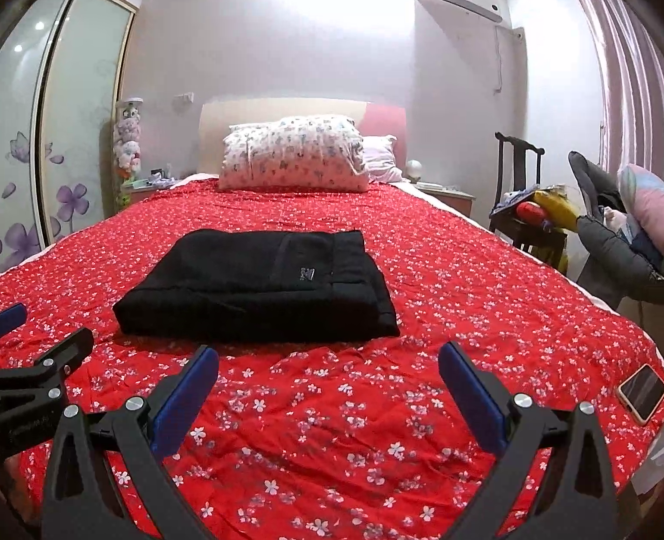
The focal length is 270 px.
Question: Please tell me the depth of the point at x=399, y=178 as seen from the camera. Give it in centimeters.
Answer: 154.3 centimeters or so.

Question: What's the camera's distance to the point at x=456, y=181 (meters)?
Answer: That's 1.843 meters.

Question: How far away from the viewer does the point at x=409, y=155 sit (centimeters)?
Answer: Maybe 176.0 centimeters.

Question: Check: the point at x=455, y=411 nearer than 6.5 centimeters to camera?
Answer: No.

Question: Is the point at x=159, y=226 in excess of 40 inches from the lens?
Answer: No.

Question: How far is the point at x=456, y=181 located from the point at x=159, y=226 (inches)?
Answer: It's about 78.5 inches.

